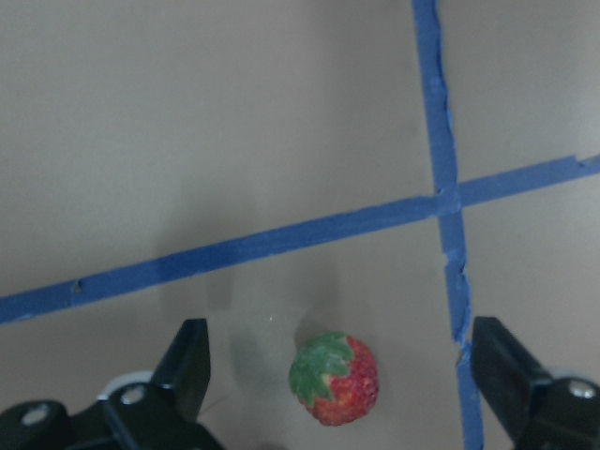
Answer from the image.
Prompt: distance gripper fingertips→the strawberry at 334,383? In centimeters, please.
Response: 2.0 centimeters

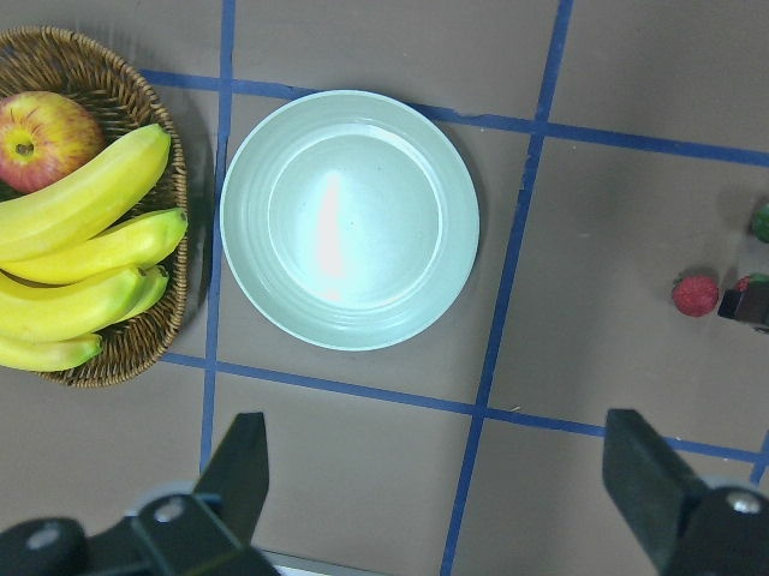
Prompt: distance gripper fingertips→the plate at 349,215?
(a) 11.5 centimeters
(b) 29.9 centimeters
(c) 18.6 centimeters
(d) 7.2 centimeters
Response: (b) 29.9 centimeters

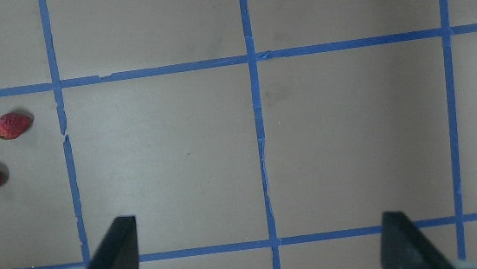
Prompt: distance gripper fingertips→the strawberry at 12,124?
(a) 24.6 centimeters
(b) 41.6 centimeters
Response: (b) 41.6 centimeters

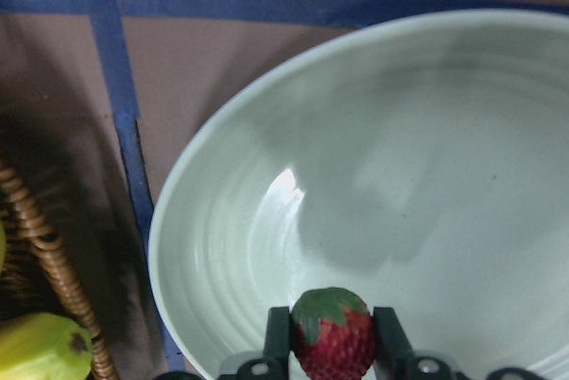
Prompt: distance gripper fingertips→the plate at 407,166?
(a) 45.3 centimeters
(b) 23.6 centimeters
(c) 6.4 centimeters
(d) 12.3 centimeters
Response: (c) 6.4 centimeters

